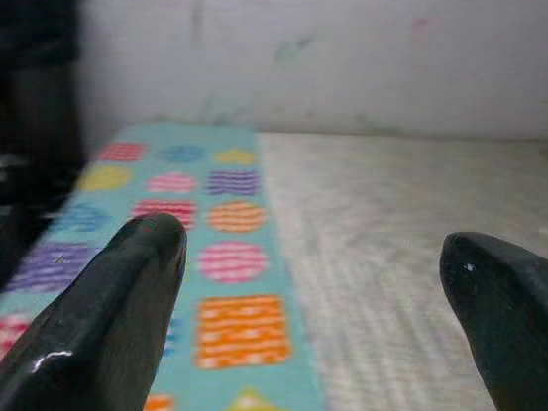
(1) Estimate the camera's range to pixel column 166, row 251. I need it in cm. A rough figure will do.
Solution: ~9 cm.
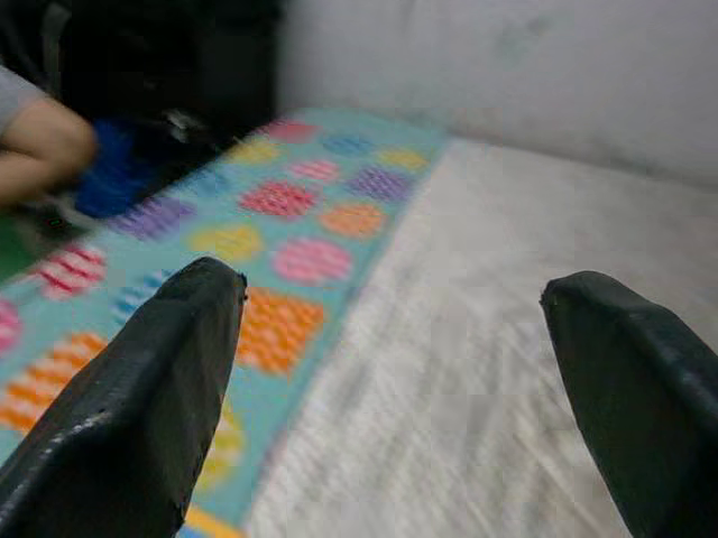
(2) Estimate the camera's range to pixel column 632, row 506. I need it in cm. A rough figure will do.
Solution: ~7 cm.
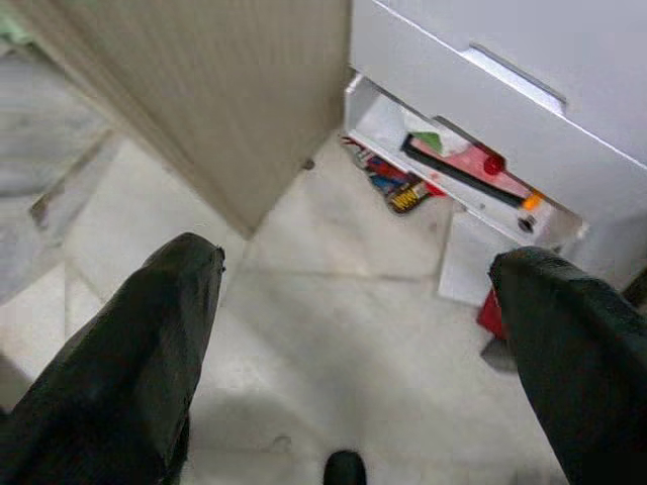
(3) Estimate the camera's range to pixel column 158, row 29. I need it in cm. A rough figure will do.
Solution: ~29 cm.
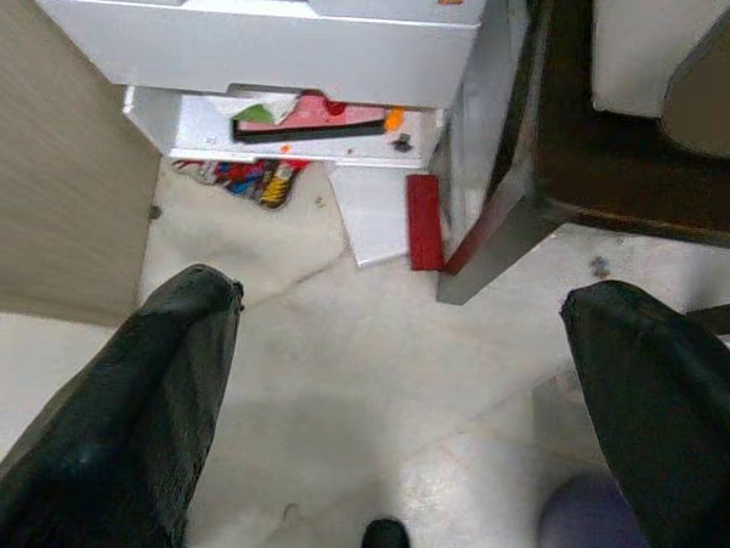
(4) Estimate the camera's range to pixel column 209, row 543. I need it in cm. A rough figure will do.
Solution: ~66 cm.
